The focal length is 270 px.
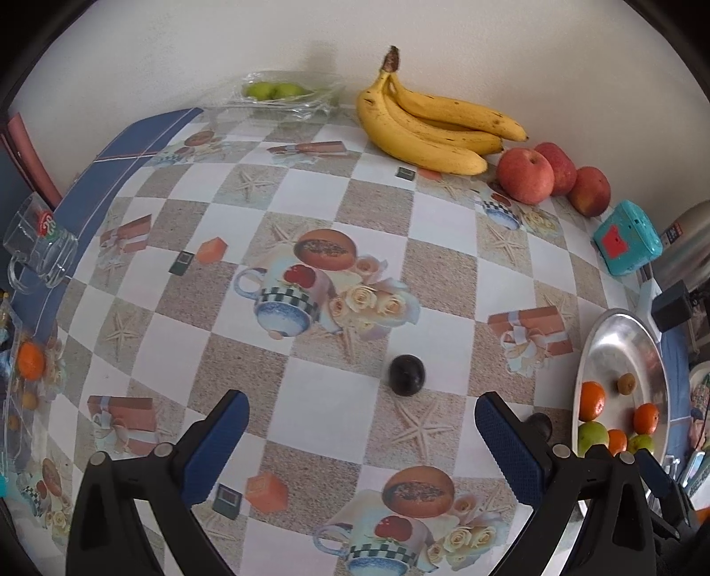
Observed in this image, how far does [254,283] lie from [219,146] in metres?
0.231

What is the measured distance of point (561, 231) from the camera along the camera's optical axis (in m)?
0.261

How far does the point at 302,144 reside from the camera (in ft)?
0.917

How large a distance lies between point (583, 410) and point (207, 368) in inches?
11.92

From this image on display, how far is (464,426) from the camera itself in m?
0.175

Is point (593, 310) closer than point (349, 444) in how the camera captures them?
No

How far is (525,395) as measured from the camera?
0.185 meters

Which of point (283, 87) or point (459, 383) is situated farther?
point (283, 87)

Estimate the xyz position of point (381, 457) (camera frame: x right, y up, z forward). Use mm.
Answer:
(14, -97, 163)

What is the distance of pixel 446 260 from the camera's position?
223mm

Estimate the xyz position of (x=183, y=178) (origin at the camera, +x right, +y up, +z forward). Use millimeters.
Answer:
(-208, 157, 242)

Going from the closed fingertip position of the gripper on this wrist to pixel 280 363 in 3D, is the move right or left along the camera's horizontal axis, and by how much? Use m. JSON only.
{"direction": "left", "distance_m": 0.055}

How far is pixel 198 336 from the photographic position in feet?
0.604

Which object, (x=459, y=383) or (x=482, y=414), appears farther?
(x=459, y=383)

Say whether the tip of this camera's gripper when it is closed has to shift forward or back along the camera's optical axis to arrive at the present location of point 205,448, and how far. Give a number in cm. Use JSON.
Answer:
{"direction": "back", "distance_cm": 6.2}

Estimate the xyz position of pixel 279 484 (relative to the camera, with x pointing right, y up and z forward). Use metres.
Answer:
(-0.053, -0.115, 0.150)

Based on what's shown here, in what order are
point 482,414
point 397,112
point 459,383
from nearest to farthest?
point 482,414 → point 459,383 → point 397,112

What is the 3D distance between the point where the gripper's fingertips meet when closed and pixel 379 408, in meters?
0.057

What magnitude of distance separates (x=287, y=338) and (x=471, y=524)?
19.8 centimetres

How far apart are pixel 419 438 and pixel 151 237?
309mm

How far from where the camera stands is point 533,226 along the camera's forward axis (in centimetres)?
25.6

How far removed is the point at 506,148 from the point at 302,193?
300 mm

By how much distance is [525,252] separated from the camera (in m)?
0.238

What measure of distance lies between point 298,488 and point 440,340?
0.482 feet

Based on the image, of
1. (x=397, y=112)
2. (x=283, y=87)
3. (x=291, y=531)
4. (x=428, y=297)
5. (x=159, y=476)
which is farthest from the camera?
(x=283, y=87)

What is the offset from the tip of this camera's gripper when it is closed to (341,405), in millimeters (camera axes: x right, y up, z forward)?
(-12, -28, 45)

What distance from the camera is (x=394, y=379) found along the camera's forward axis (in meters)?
0.170
